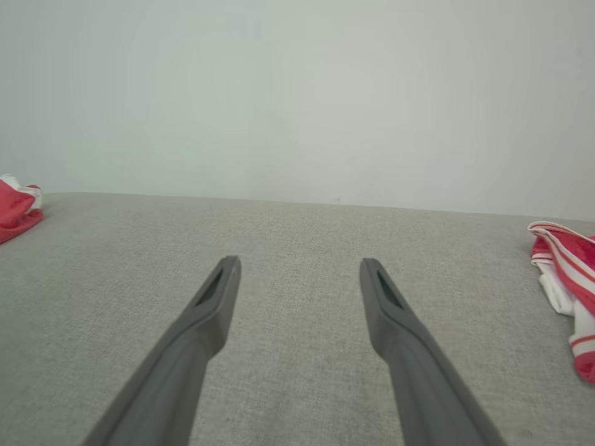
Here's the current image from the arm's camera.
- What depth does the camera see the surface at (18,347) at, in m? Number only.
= 0.233
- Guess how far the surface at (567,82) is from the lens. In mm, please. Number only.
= 490
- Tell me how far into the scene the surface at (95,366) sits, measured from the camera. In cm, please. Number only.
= 21.3
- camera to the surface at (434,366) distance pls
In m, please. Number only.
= 0.067
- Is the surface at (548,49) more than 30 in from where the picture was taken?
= No
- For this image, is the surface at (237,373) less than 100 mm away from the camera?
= No
